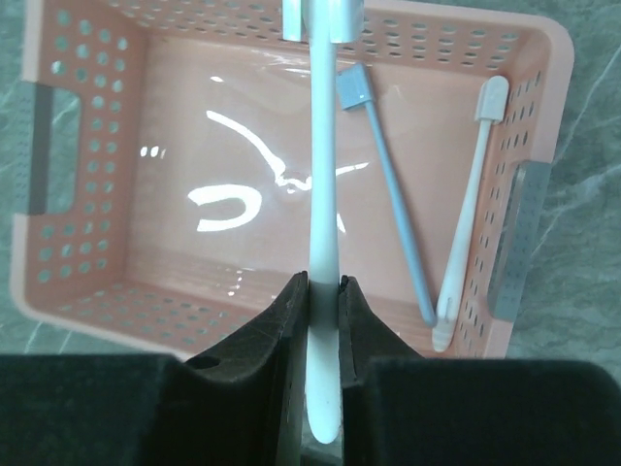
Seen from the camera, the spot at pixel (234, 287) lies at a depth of thirty-three centimetres.
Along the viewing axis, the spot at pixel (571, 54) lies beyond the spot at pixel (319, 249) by five centimetres.
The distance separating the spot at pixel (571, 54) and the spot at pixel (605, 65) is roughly ten centimetres.
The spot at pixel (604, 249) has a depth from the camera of twenty-six centimetres.
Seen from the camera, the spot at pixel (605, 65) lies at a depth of twenty-five centimetres.
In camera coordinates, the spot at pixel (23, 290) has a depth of twenty-eight centimetres.
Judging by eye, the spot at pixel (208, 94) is thirty-two centimetres from the camera.
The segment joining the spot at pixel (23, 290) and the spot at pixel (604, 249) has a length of thirty-seven centimetres.
